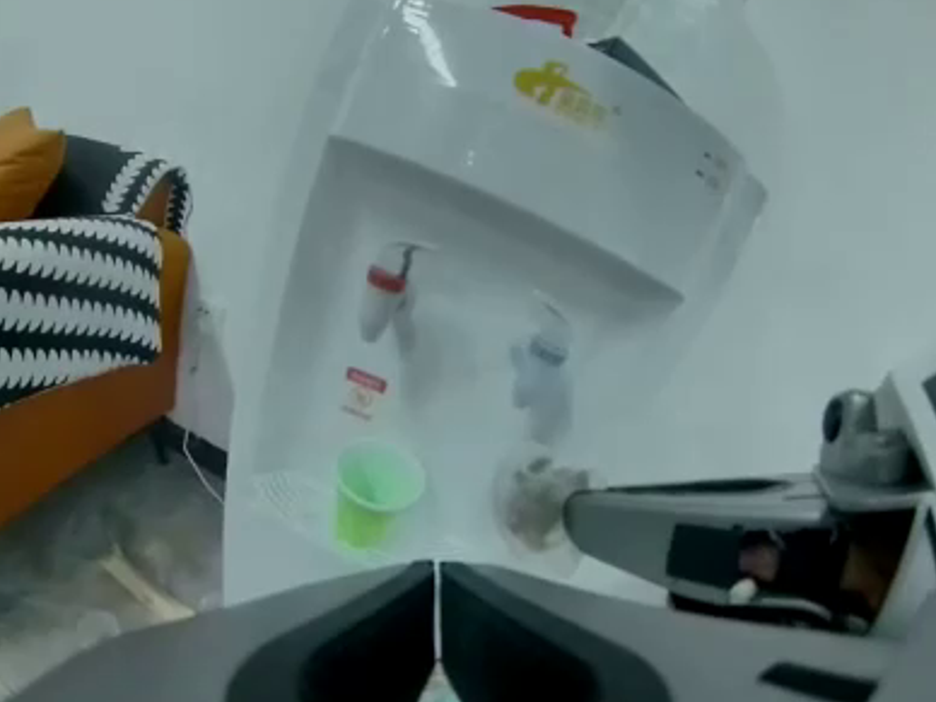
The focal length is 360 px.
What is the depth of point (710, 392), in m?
0.528
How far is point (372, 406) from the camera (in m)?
0.300
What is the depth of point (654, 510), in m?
0.114
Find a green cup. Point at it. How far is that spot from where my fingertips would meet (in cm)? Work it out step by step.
Where the fingertips would meet: at (468, 555), depth ≈ 11.0 cm
Green cup: at (382, 483), depth ≈ 30.9 cm
Ahead = object depth - fingertip depth = 30.9 - 11.0 = 19.9 cm
Right of the fingertips ≈ -6.1 cm
Down from the fingertips ≈ 3.0 cm
Distance = sqrt(ahead^2 + right^2 + down^2) = sqrt(19.9^2 + (-6.1)^2 + 3.0^2) = 21.0 cm
